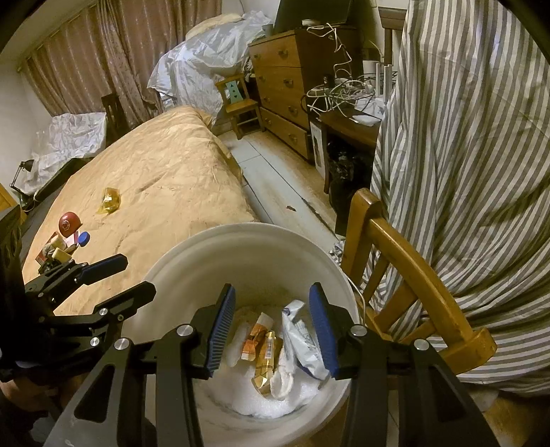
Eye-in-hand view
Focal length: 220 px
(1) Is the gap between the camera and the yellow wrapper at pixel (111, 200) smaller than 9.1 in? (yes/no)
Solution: no
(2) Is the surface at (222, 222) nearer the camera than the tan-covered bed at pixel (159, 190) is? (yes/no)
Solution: yes
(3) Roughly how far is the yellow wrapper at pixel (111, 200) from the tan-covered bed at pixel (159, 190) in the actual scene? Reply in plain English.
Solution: That's roughly 6.4 in.
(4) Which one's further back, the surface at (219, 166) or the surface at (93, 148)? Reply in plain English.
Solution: The farther one is the surface at (93, 148).
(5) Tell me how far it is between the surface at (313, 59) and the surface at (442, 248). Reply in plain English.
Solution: Close to 38.3 in.
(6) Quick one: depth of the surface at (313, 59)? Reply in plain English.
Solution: Approximately 32.5 in.
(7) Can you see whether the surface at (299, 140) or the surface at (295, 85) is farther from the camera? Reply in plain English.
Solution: The surface at (299, 140) lies farther out.
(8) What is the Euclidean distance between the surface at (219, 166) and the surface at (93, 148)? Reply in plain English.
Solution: It comes to 79.1 in.
